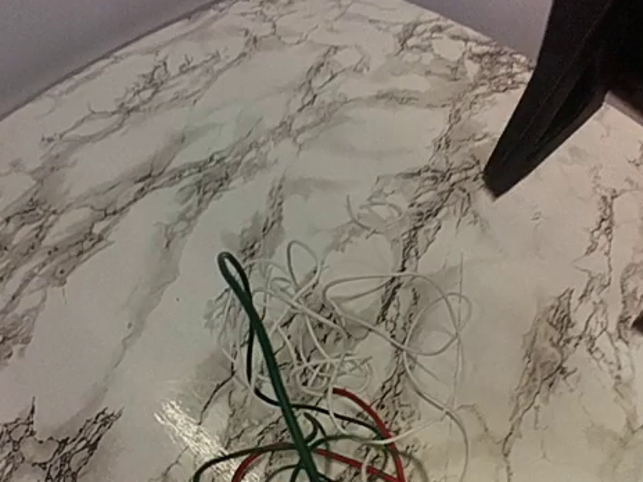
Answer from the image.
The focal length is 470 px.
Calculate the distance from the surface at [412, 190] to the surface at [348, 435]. 7.4 inches
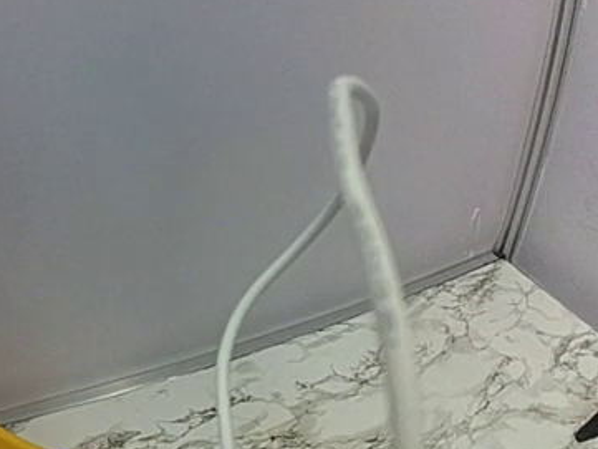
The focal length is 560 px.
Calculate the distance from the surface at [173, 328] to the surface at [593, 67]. 28.4 inches
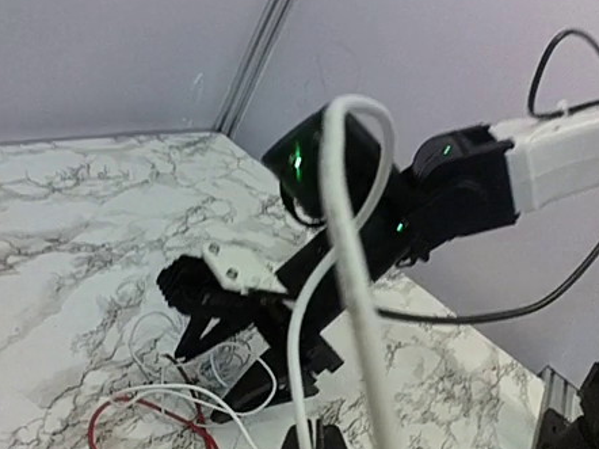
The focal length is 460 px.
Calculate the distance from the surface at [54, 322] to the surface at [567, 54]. 27.3 inches
